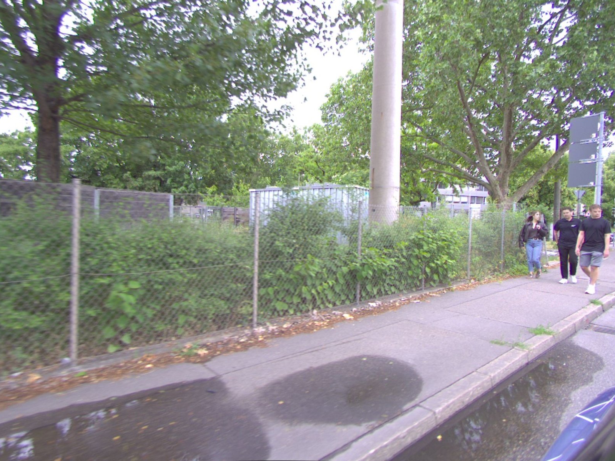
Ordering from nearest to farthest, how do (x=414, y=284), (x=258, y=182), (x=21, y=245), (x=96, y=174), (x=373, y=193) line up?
(x=21, y=245)
(x=414, y=284)
(x=373, y=193)
(x=96, y=174)
(x=258, y=182)

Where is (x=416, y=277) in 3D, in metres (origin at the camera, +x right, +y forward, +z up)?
(2.02, 7.31, -0.84)

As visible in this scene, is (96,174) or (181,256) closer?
(181,256)

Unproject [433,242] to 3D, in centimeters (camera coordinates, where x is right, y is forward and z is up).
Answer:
(230, 719, -21)

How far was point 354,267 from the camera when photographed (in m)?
6.03

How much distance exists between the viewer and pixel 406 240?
23.2 feet

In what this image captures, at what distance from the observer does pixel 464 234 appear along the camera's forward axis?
7.89 metres

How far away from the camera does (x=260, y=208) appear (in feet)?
16.4

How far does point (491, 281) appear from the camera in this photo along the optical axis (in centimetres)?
870

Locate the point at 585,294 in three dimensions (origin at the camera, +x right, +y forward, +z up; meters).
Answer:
(5.36, 7.77, -1.19)

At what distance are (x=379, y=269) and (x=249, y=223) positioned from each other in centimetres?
253

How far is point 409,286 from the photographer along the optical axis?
7325 millimetres

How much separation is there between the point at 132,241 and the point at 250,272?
1.44 metres

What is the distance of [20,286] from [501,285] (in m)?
8.41

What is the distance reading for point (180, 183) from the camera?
3097cm

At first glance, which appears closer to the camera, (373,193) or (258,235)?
(258,235)

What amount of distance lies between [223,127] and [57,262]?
2.06 metres

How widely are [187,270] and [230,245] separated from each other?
1.95 ft

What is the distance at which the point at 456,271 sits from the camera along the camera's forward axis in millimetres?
8070

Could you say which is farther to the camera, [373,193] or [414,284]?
[373,193]

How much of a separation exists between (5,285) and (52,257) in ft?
1.28

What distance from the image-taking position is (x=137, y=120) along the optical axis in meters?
4.48

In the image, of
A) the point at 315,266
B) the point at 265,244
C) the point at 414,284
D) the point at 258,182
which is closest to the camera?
the point at 265,244
